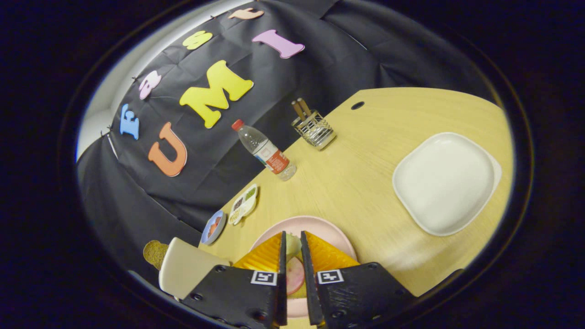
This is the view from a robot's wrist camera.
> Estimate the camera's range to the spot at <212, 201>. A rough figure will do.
79 cm.
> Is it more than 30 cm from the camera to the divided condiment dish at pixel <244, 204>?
Yes.
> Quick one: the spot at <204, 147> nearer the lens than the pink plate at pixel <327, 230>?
No.
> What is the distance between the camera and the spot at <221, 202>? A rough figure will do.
80 cm.
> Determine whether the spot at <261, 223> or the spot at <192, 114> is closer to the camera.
The spot at <261, 223>.
